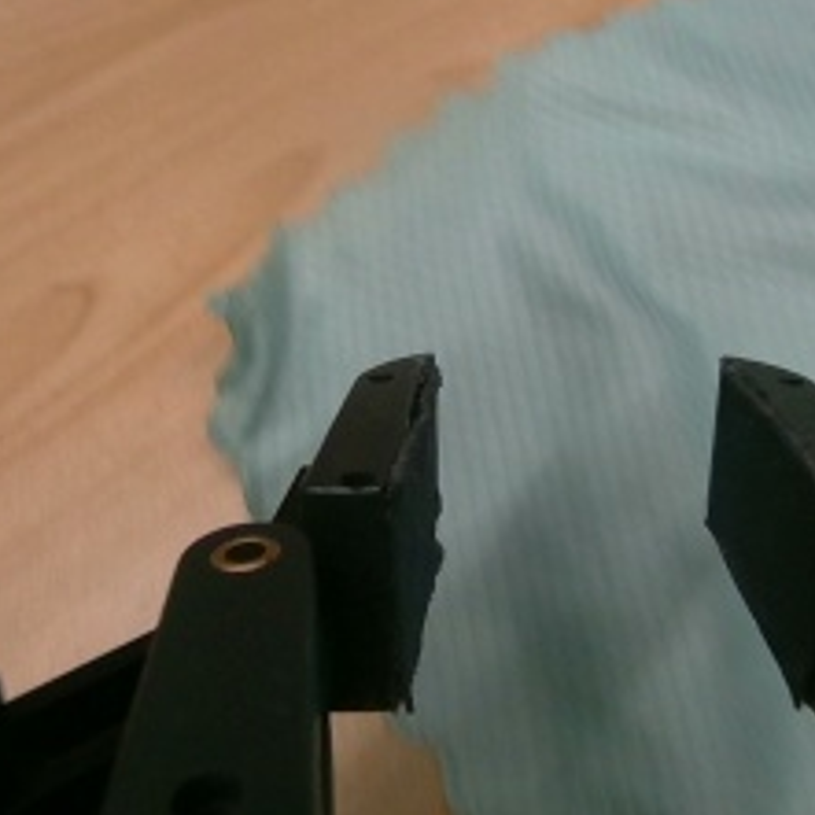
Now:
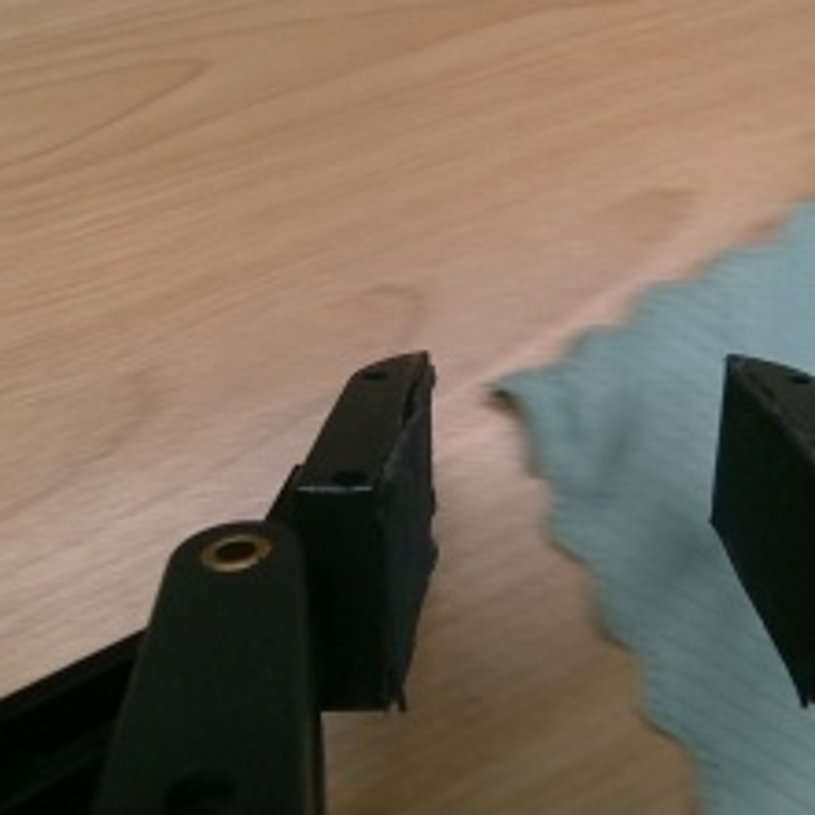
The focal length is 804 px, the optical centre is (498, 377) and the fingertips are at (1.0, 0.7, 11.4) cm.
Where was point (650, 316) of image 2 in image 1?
[285, 256]
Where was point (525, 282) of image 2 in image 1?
[179, 256]
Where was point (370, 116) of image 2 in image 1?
[43, 151]
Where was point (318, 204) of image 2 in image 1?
[0, 236]
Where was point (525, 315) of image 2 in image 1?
[180, 282]
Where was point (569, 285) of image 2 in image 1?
[219, 249]
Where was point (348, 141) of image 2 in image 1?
[24, 177]
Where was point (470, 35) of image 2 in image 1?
[128, 60]
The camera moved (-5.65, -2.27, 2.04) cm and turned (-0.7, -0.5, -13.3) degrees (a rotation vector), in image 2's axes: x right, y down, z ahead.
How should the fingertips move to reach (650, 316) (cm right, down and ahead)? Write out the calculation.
In image 1: (285, 256)
Lens distortion: small
Without the rotation = (285, 256) rotated by (0.7, 0.5, 13.3) degrees = (327, 201)
Disparity in x = 327 - 650 = -323 px
Pixels from centre = 327 - 498 = -171 px
Depth = (focal length × move right - pixels from centre × move ahead) / disparity = (804 × (-5.65) - (-171) × 2.04) / (-323) = (-4542.6 - (-348.84)) / (-323) = -4193.76 / (-323) = 13.0 cm
Right of the camera = (x - centre x) × depth / focal length = (650 - 498) × 13.0 / 804 = 2.5 cm
Down from the camera = (y - centre y) × depth / focal length = (316 - 377) × 13.0 / 804 = -1.0 cm
From the fingertips = (right, down, depth) - fingertips = (2.5, -1.0, 13.0) - (1.0, 0.7, 11.4) = (1.5, -1.7, 1.6) cm
Between the fingers? no
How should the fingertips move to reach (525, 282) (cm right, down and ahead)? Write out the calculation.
In image 1: (179, 256)
Lens distortion: small
Without the rotation = (179, 256) rotated by (0.7, 0.5, 13.3) degrees = (224, 177)
Disparity in x = 224 - 525 = -301 px
Pixels from centre = 224 - 498 = -274 px
Depth = (focal length × move right - pixels from centre × move ahead) / disparity = (804 × (-5.65) - (-274) × 2.04) / (-301) = (-4542.6 - (-558.96)) / (-301) = -3983.64 / (-301) = 13.2 cm
Right of the camera = (x - centre x) × depth / focal length = (525 - 498) × 13.2 / 804 = 0.4 cm
Down from the camera = (y - centre y) × depth / focal length = (282 - 377) × 13.2 / 804 = -1.6 cm
From the fingertips = (right, down, depth) - fingertips = (0.4, -1.6, 13.2) - (1.0, 0.7, 11.4) = (-0.6, -2.3, 1.8) cm
Between the fingers? no
